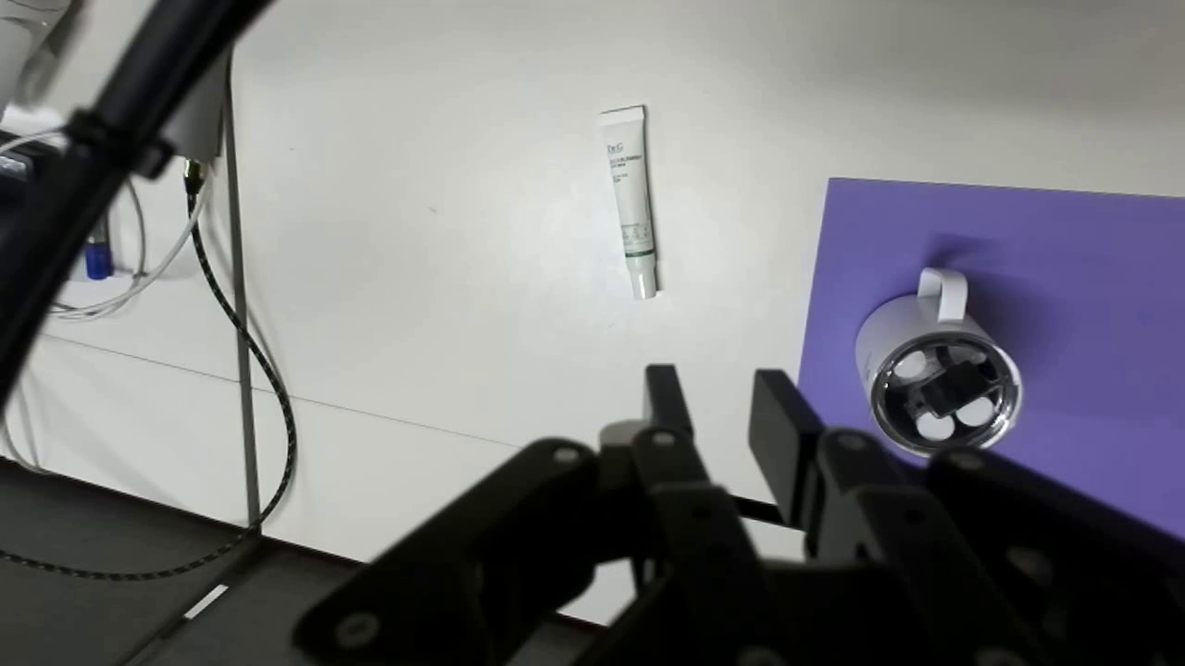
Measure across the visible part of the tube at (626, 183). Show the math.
Physical size ≈ 14.3 cm
Edges: (621, 109), (636, 298)
Apparent size = sqrt((636 - 621)^2 + (298 - 109)^2) = 190 px
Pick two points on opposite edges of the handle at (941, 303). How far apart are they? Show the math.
Physical size ≈ 3.2 cm
Edges: (939, 322), (945, 270)
Apparent size = sqrt((945 - 939)^2 + (322 - 270)^2) = 52 px
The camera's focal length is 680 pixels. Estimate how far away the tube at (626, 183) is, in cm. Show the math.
Depth = focal length * physical size / apparent size = 680 * 14.3 / 190 = 51.2 cm
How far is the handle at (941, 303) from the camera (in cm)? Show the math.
Depth = focal length * physical size / apparent size = 680 * 3.2 / 52 = 41.8 cm
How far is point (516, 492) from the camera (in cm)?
10.9
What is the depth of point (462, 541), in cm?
9.7
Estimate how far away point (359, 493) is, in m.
0.683
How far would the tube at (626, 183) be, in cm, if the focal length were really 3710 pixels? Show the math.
Depth = focal length * physical size / apparent size = 3710 * 14.3 / 190 = 279.2 cm
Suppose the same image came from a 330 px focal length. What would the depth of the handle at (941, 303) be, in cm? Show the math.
Depth = focal length * physical size / apparent size = 330 * 3.2 / 52 = 20.3 cm
